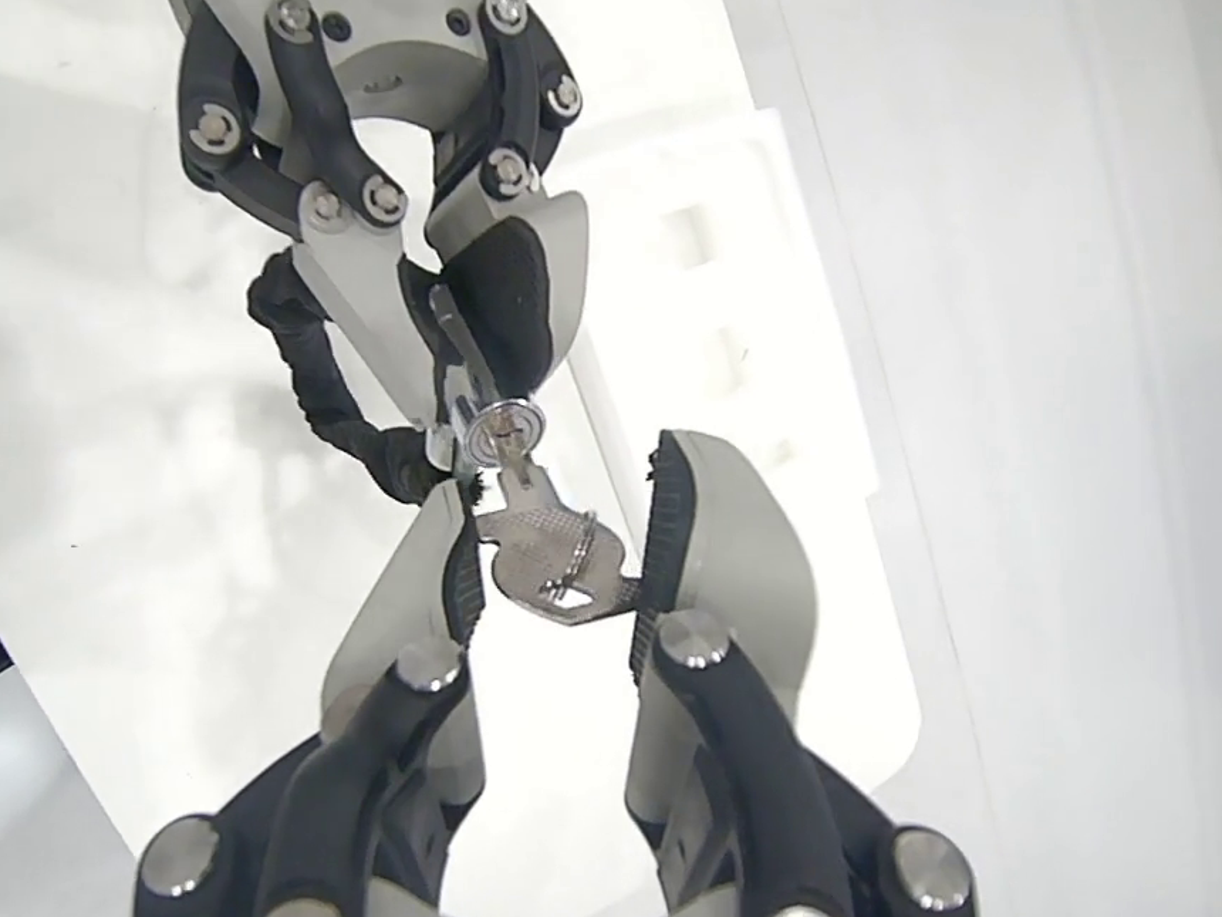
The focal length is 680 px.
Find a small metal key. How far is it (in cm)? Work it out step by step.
Position in the image: (559, 563)
Edge pixels: (499, 511), (616, 613)
Size in pixels = sqrt((616 - 499)**2 + (613 - 511)**2) = 155 px
Real size ~ 2.7 cm
Distance = focal length * real size / size in pixels = 680 * 2.7 / 155 = 11.8 cm
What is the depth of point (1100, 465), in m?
1.670
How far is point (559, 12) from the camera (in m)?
0.450
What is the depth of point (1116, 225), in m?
1.652
